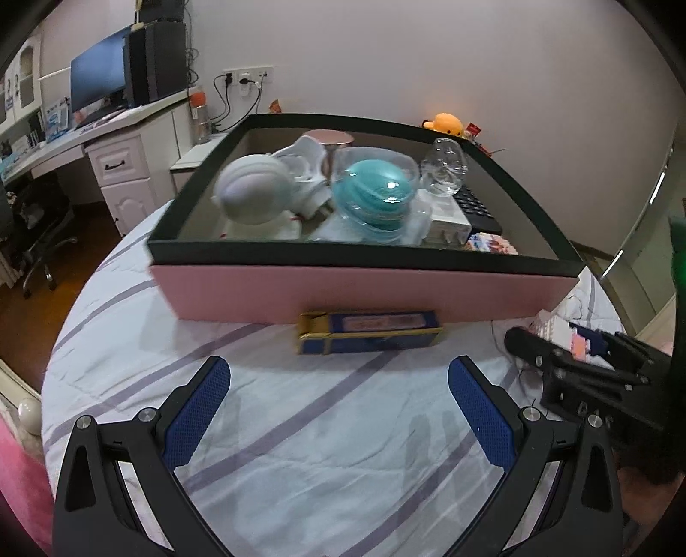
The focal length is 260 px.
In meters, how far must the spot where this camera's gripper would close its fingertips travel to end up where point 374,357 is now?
0.023

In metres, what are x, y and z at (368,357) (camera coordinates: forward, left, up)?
(0.139, -0.017, -0.041)

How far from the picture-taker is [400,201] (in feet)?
0.459

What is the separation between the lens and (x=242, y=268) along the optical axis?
113 mm

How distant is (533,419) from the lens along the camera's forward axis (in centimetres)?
5.9

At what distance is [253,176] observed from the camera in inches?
5.34

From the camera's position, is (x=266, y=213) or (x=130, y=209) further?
(x=130, y=209)

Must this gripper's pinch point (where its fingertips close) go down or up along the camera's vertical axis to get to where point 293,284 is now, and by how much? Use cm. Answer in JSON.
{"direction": "up", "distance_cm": 3.4}

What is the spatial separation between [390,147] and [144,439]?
1.120 ft

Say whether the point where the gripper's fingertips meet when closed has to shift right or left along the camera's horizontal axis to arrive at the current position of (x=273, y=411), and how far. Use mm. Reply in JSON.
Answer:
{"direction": "left", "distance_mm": 30}

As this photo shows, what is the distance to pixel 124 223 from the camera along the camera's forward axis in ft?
2.844

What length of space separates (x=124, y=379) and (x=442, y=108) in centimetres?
146.4

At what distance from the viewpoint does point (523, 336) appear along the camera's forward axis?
132mm

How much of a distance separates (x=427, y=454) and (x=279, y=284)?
112 mm

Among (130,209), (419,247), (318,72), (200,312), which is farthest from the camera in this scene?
(318,72)

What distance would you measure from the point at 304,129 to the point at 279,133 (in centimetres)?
2.9

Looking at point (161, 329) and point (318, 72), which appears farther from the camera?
point (318, 72)

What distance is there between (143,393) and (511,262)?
0.698ft

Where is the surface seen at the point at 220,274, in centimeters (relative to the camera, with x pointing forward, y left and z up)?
(11.5, 5.4, 0.4)

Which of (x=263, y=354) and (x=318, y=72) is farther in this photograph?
(x=318, y=72)

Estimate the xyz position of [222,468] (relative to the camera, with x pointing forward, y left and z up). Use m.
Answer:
(0.090, 0.052, -0.085)

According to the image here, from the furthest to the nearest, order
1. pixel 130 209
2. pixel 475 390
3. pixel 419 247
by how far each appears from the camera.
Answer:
pixel 130 209, pixel 419 247, pixel 475 390

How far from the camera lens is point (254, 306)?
13.3 centimetres

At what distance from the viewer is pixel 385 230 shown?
148 millimetres

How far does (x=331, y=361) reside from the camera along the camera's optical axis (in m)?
0.135

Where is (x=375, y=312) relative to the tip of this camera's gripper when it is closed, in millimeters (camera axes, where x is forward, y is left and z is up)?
(10, -21, 19)

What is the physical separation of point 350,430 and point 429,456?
0.043 meters
